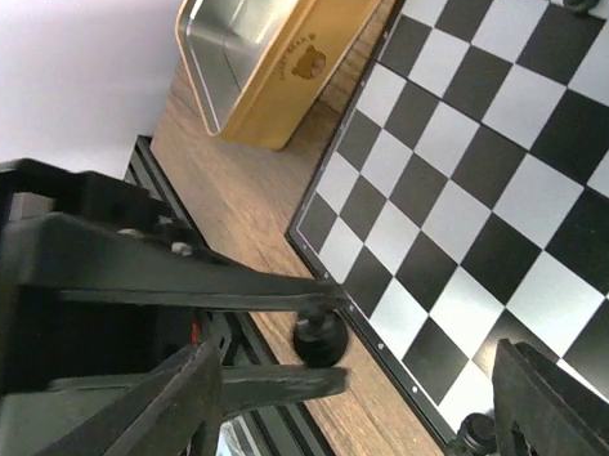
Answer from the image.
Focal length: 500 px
How far should the end effector advance along its axis to be level with the black-and-white checked board at pixel [538, 177]? Report lengths in centimetres. Roughly is fine. Digits only.
Answer: 13
In image terms, is the black-and-white checked board at pixel [538, 177] left of the end effector?
Answer: no
